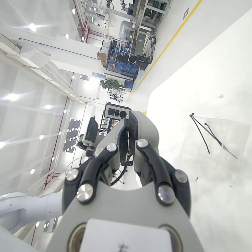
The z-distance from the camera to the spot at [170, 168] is 7.8 cm.
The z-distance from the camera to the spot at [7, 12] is 294.5 cm.
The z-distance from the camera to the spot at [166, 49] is 233.7 cm.
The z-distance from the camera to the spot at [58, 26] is 440.5 cm.
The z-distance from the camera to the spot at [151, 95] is 73.4 cm.
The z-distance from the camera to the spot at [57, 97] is 616.8 cm.
